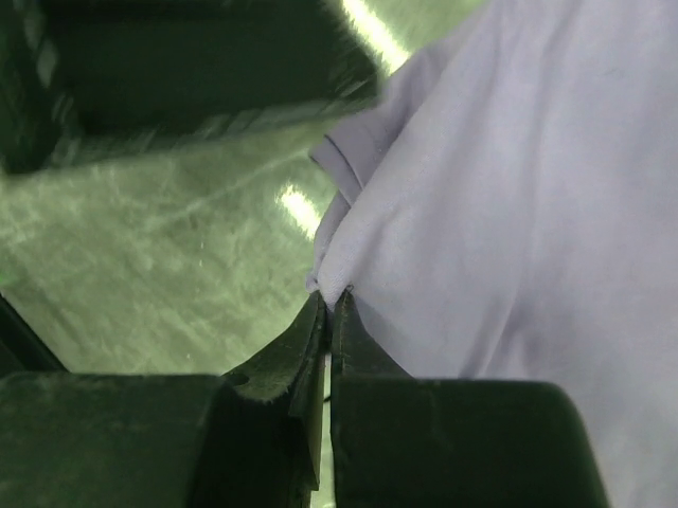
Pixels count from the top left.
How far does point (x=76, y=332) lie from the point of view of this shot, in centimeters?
27.1 cm

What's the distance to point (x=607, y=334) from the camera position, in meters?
0.184 m

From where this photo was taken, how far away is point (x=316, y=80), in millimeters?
94 mm

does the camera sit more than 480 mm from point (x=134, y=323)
No

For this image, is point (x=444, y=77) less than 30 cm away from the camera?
Yes

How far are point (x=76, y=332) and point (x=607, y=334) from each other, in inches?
12.1 in

